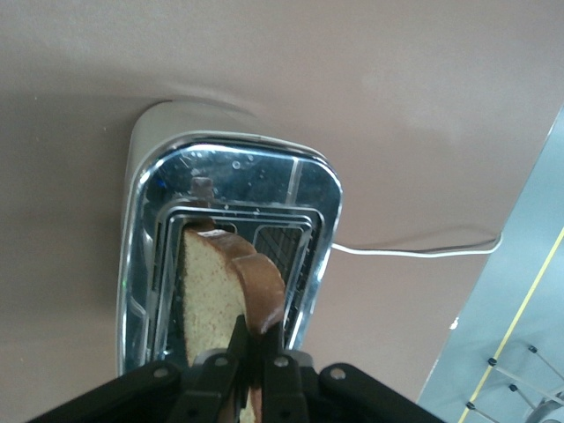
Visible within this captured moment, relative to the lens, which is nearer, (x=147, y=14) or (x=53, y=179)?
(x=147, y=14)

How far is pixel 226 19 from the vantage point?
34.5 cm

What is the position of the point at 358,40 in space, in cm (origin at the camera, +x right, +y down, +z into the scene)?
(8.9, -20.6, 40.7)

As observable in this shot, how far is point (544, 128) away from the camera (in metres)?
0.600

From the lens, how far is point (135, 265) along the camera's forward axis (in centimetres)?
22.1

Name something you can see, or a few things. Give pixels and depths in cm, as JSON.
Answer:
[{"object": "bread", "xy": [212, 292], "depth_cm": 19.4}]

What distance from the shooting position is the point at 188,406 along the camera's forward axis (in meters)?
0.089

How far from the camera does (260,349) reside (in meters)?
0.131

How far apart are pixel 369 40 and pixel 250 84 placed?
0.160m

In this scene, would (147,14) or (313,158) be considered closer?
(313,158)

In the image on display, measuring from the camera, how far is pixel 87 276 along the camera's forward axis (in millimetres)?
395

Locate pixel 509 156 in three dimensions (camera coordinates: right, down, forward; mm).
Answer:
(398, -100, 596)

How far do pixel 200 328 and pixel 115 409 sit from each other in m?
0.127

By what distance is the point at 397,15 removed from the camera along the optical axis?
1.357 ft

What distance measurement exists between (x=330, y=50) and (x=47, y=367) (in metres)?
0.520

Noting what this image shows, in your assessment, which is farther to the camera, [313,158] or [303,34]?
[303,34]

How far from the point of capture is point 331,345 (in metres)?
0.614

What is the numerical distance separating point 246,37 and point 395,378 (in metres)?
0.729
